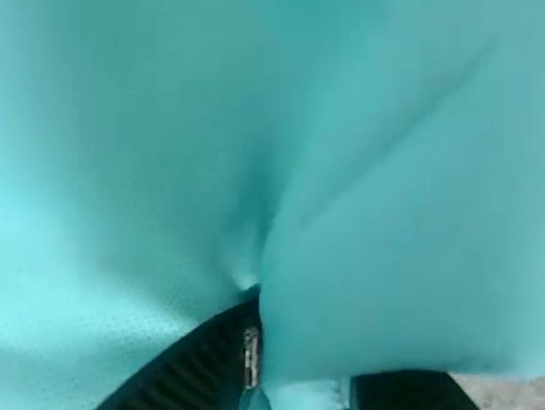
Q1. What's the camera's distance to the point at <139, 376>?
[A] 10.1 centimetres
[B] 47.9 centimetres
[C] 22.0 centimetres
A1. [A] 10.1 centimetres

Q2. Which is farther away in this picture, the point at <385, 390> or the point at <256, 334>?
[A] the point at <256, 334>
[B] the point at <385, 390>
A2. [A] the point at <256, 334>

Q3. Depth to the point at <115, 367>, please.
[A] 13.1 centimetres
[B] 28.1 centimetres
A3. [A] 13.1 centimetres

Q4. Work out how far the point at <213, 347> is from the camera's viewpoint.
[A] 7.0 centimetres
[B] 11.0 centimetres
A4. [B] 11.0 centimetres

